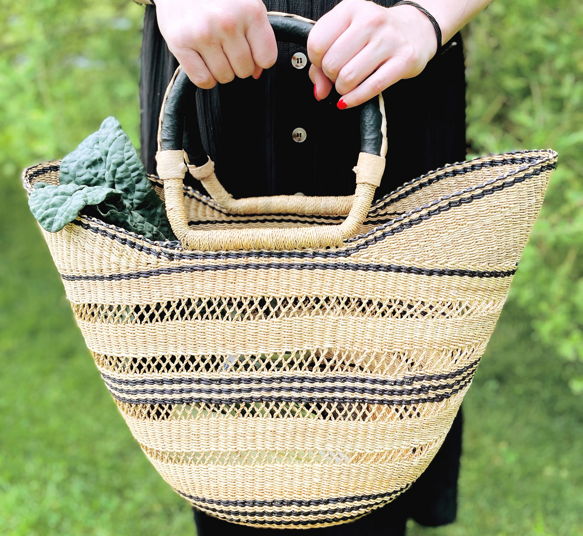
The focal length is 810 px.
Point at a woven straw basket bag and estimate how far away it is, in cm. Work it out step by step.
Position in the image: (298, 320)
Edges: (102, 373), (518, 254)
Size in the image = sqrt((518 - 102)^2 + (373 - 254)^2) = 433 px
True size: about 34.4 cm
Depth = focal length * true size / size in the image = 810 * 34.4 / 433 = 64.4 cm
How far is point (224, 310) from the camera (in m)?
0.64
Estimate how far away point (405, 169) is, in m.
0.76
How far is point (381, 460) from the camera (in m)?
0.66
